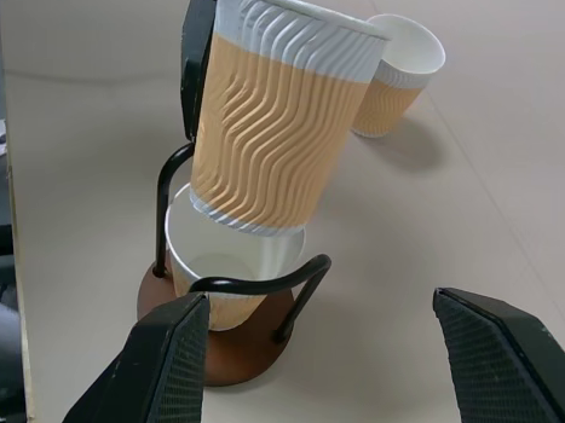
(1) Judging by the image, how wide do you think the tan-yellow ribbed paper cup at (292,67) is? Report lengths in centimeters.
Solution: 5.6
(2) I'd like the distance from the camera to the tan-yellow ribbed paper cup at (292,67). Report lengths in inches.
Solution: 6.1
